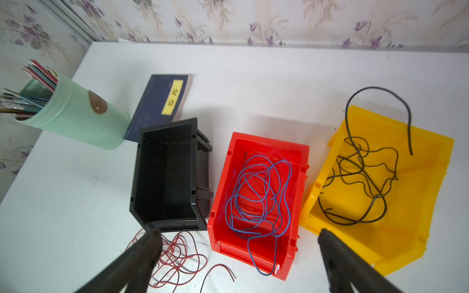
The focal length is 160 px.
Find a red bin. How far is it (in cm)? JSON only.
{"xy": [269, 141], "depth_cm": 25.0}
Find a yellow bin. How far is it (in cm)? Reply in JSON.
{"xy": [418, 203], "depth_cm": 19.8}
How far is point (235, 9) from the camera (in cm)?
38.9
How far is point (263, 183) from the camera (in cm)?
30.4
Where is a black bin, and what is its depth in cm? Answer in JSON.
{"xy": [167, 127], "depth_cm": 30.3}
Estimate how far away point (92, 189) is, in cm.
39.9
